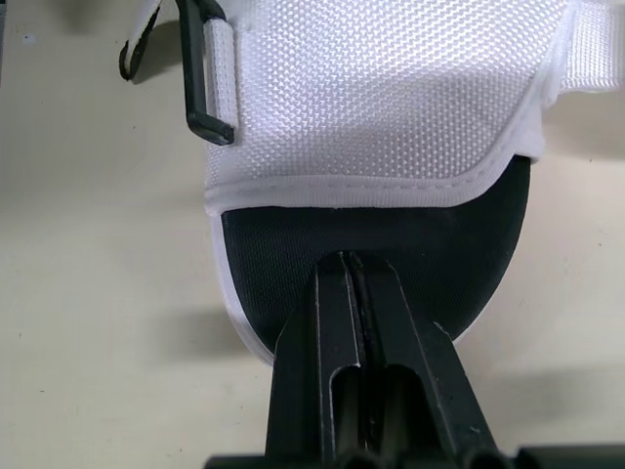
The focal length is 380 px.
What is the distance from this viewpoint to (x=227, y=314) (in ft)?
0.36

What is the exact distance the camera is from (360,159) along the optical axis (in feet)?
0.30

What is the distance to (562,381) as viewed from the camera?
0.11 metres

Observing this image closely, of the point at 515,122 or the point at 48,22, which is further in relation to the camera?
the point at 48,22

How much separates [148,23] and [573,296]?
169mm

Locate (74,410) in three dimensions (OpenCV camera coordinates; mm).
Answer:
(-66, 48, 104)

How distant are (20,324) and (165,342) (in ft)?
0.14

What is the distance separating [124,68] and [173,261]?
71mm

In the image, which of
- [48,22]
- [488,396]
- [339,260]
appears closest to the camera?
[339,260]

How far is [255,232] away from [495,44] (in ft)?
0.25

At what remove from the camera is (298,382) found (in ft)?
0.20

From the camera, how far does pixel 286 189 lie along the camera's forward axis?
9.5 centimetres

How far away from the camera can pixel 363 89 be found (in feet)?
0.30

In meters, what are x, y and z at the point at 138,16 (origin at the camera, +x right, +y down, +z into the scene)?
(-0.063, -0.078, 0.134)

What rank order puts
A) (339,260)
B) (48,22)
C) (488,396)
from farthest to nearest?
1. (48,22)
2. (488,396)
3. (339,260)

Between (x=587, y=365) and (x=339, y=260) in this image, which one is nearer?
(x=339, y=260)

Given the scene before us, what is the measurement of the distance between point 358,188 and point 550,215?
0.07 meters

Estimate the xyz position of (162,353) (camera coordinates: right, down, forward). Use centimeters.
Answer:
(-4.4, 3.4, 10.8)

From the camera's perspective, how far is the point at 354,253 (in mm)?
90

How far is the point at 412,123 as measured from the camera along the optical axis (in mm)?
92

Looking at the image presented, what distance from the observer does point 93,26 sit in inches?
5.23

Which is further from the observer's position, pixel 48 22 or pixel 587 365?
pixel 48 22

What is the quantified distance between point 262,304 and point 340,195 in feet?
0.12
